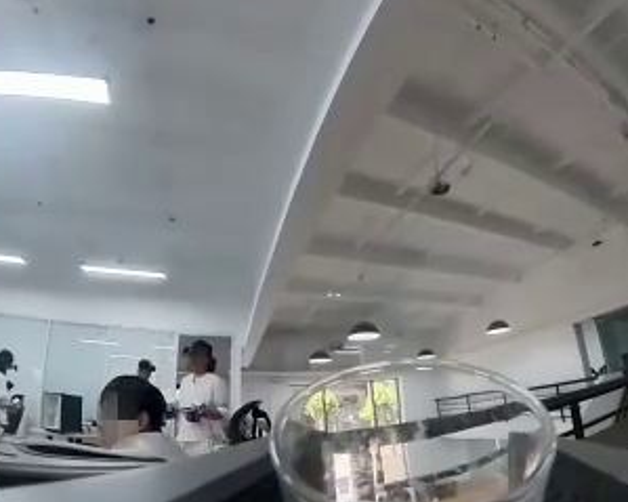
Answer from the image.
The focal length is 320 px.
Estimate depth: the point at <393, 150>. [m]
3.32
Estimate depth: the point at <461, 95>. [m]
2.54
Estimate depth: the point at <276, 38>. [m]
2.35
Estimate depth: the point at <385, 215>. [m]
4.40
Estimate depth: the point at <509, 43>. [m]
1.80
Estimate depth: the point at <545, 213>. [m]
4.02
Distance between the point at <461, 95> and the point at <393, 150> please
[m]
0.95
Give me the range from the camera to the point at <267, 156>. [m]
3.52
